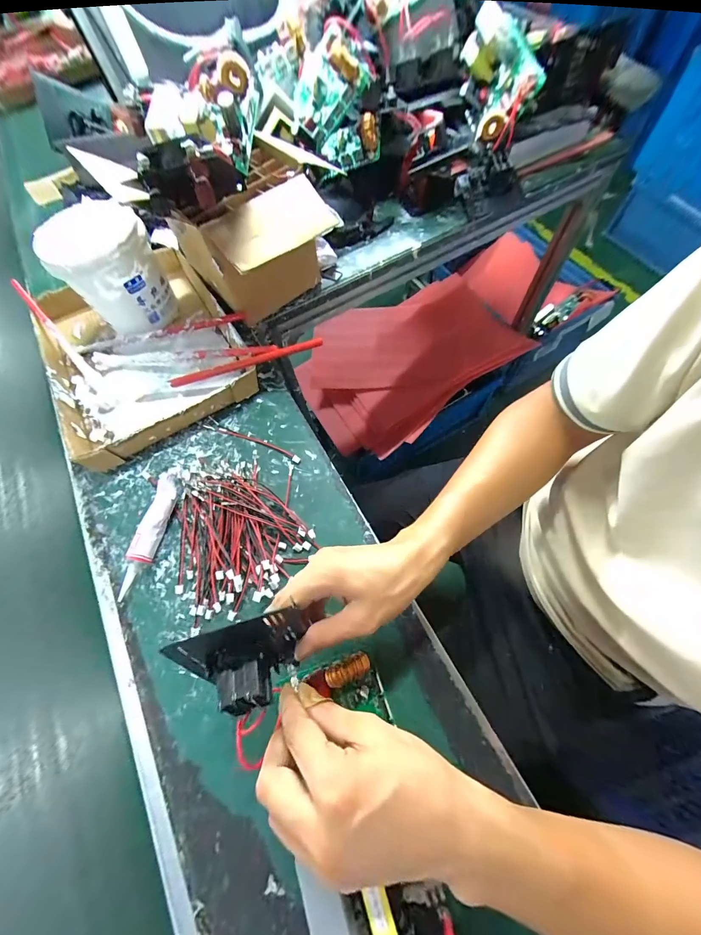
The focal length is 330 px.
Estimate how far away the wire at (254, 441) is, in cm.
41.0
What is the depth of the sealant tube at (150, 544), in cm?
36.6
